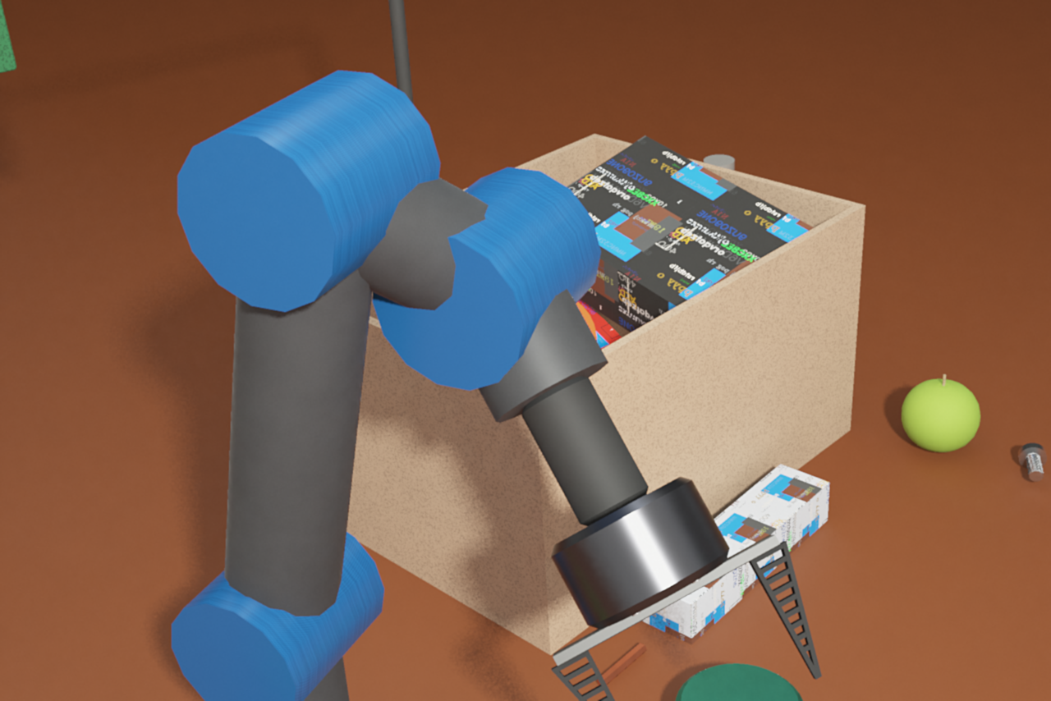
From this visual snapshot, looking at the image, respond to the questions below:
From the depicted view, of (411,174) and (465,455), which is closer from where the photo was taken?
(411,174)

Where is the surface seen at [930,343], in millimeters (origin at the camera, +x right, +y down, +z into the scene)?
(407, -7, 1400)

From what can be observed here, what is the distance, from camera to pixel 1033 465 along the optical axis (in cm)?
117.3

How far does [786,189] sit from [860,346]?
0.870 feet

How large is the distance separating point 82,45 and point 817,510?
190.1cm

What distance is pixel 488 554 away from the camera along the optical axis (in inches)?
40.41

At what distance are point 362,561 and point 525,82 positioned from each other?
1498mm

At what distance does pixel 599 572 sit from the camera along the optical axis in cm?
67.8

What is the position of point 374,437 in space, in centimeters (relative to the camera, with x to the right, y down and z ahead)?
(-11.7, 6.7, 107.6)

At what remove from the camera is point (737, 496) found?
115.1 centimetres

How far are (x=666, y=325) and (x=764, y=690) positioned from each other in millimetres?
262

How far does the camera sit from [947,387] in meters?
1.204

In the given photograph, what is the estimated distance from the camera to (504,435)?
3.135ft

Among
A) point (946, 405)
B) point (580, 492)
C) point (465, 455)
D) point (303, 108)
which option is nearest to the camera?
point (303, 108)

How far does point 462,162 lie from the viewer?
6.293 ft

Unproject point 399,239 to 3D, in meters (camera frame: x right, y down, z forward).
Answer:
(-0.060, -0.053, 0.660)

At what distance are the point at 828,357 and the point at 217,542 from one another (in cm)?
54.1

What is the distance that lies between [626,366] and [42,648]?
1.618 ft

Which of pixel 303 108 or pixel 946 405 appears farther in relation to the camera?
pixel 946 405

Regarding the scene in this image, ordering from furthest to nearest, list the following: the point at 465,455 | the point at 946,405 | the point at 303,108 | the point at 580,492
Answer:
1. the point at 946,405
2. the point at 465,455
3. the point at 580,492
4. the point at 303,108

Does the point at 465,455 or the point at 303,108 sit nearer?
the point at 303,108

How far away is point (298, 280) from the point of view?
0.631 m

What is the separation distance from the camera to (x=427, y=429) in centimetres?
102.0
